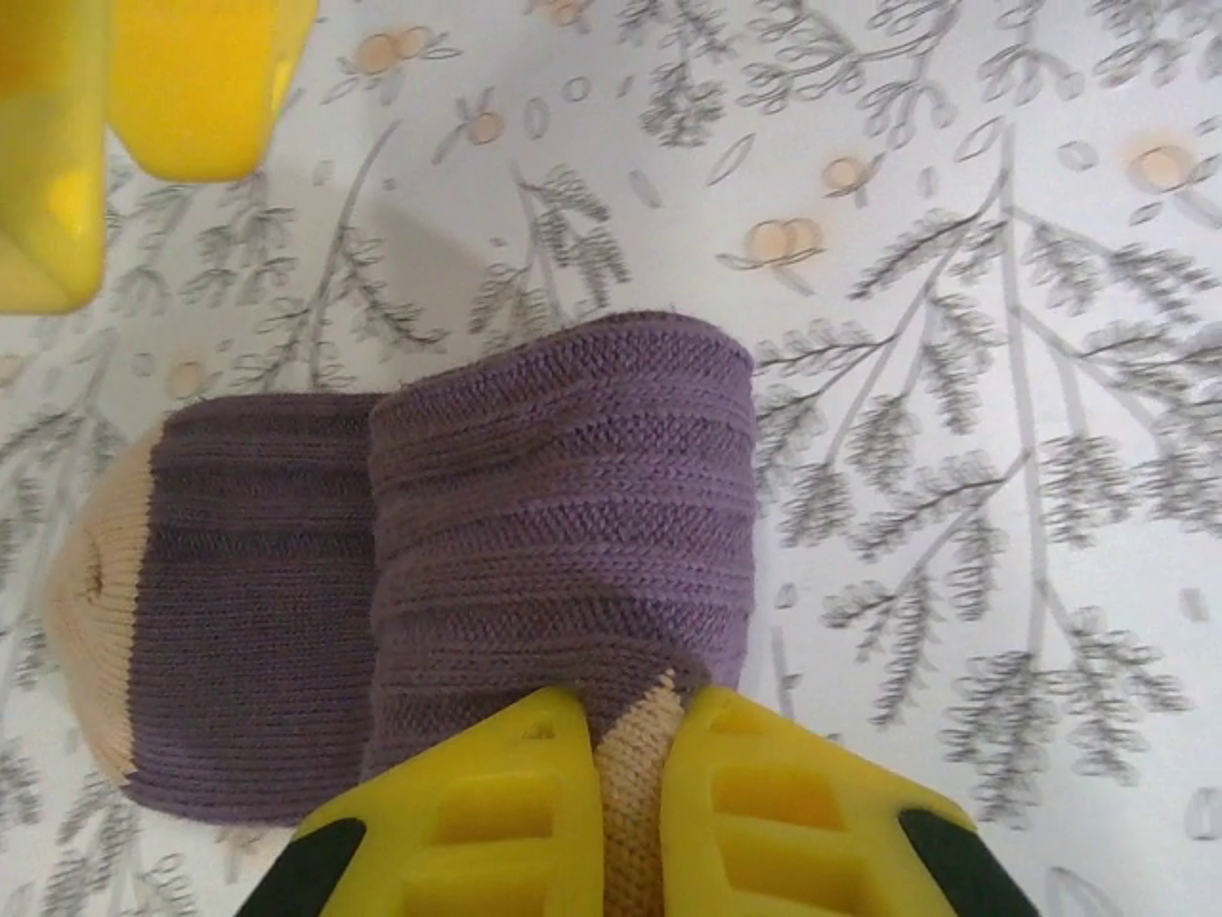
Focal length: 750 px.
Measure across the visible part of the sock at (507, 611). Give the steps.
Physical span ≈ 5.2 cm
Endpoints: (373, 609), (748, 616)
Span in the image = √((748 - 373)² + (616 - 609)²) = 375 px
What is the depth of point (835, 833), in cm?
6.1
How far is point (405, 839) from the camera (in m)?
0.062
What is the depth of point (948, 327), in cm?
13.2
